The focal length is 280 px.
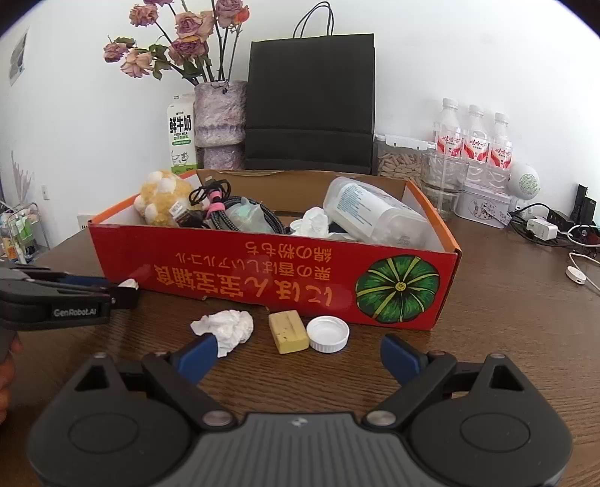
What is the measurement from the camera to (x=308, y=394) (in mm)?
157

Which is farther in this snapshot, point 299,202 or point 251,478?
point 299,202

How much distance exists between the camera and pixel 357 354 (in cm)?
18.4

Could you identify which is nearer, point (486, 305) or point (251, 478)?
point (251, 478)

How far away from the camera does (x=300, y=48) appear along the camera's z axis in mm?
405

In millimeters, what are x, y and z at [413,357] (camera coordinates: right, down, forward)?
(43, 33, 96)

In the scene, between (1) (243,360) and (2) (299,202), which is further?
(2) (299,202)

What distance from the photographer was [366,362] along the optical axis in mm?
178

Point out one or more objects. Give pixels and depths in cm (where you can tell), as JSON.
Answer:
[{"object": "yellow block", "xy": [287, 331], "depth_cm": 18.8}, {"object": "clear plastic case", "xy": [371, 209]}, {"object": "crumpled white tissue", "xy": [224, 326], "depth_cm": 18.0}, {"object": "white bottle cap", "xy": [327, 333], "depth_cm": 19.0}, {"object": "black paper bag", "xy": [311, 100], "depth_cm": 44.8}]

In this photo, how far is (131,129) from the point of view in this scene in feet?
2.255

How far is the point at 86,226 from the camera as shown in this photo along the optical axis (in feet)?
3.192

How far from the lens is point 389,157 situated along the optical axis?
46.4 centimetres

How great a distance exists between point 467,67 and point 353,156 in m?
0.351

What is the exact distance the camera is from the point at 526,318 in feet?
0.682

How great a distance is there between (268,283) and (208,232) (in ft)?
0.186

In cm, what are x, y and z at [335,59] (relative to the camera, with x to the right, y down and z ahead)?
(6.2, -38.3, 39.4)

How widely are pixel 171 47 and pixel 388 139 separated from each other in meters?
0.538

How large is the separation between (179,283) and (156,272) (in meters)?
0.025
